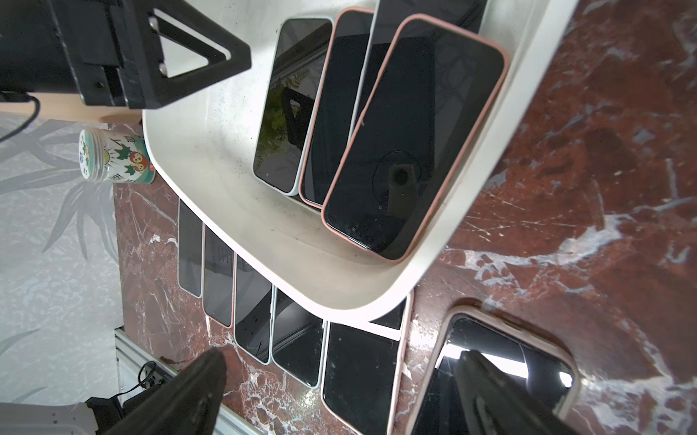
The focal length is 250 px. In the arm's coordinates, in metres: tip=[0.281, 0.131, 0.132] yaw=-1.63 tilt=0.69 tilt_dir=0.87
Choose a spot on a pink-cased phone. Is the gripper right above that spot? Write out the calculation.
Pink-cased phone: pixel (410, 135)
Where the gripper would land: (427, 275)
Offset right in the picture: about -0.006 m
Offset up in the picture: about 0.099 m
Picture right, in the arm's axes = (cos(yaw), sin(yaw)) = (cos(-1.63), sin(-1.63)) = (-0.059, -0.998)
Picture up, in the arm's axes = (-sin(yaw), cos(yaw)) = (0.998, -0.059)
Move = offset right * picture right + offset up * picture up = -0.006 * (-0.059, -0.998) + 0.099 * (0.998, -0.059) = (0.099, 0.000) m
Target = tip + move = (0.281, 0.131) + (0.099, 0.000) = (0.380, 0.131) m
Length of the move = sqrt(0.099^2 + 0.000^2) = 0.099 m
Lined up (within 0.02 m)? 0.099 >= 0.02, so no
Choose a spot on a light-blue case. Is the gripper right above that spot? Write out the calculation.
Light-blue case: pixel (290, 106)
Where the gripper would land: (427, 275)
Offset right in the picture: about -0.128 m
Offset up in the picture: about 0.142 m
Picture right, in the arm's axes = (cos(yaw), sin(yaw)) = (cos(-1.63), sin(-1.63)) = (-0.059, -0.998)
Picture up, in the arm's axes = (-sin(yaw), cos(yaw)) = (0.998, -0.059)
Move = offset right * picture right + offset up * picture up = -0.128 * (-0.059, -0.998) + 0.142 * (0.998, -0.059) = (0.149, 0.119) m
Target = tip + move = (0.281, 0.131) + (0.149, 0.119) = (0.430, 0.250) m
Length of the move = sqrt(0.149^2 + 0.119^2) = 0.191 m
Lined up (within 0.02 m)? 0.191 >= 0.02, so no
